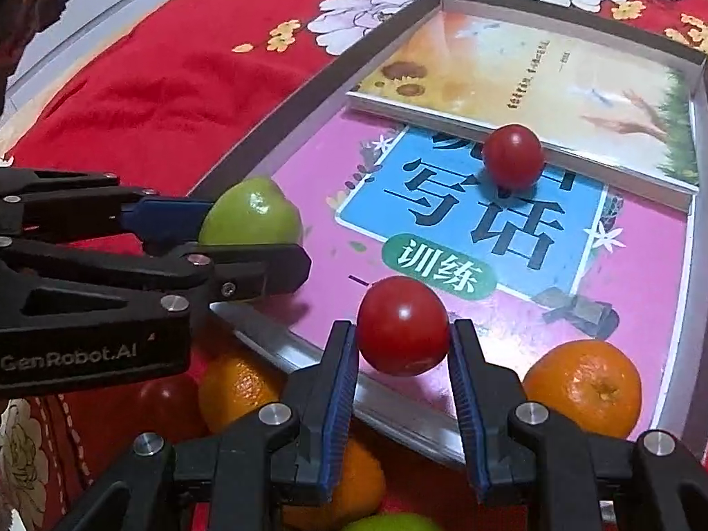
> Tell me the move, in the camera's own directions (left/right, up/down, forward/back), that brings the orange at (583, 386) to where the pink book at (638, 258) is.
right 54 millimeters, then up 31 millimeters, then forward 62 millimeters
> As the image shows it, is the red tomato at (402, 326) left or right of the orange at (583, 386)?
left
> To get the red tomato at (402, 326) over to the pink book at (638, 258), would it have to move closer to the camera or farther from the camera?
farther
